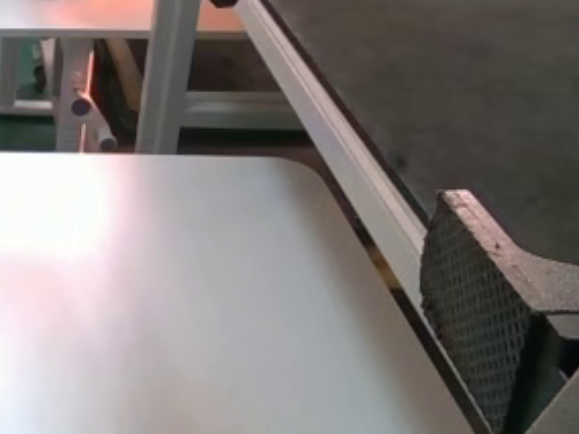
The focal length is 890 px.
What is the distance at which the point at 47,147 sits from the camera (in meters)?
2.25

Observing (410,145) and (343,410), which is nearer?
(410,145)

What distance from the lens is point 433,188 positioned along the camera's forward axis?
59.4 cm

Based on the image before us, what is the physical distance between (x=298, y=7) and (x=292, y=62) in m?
0.10

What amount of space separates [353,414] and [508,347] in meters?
0.63

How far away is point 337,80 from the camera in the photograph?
0.69 meters

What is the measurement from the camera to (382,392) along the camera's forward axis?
772 mm

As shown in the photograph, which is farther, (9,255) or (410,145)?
(9,255)

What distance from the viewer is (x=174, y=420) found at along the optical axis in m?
0.69

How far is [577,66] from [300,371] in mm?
339

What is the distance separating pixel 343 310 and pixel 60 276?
260 mm

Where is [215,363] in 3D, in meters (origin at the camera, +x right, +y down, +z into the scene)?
(-0.064, 0.122, 0.753)

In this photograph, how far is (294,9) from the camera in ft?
2.64

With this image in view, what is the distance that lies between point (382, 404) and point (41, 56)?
6.305 feet

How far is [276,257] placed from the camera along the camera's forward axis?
895mm

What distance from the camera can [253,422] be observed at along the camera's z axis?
71.0 centimetres

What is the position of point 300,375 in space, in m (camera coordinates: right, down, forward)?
(0.005, 0.131, 0.766)

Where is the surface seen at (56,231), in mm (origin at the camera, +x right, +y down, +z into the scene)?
(-227, 15, 848)

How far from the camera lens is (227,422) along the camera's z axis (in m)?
0.70

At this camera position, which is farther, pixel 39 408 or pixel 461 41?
pixel 461 41

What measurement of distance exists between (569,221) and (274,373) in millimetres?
276
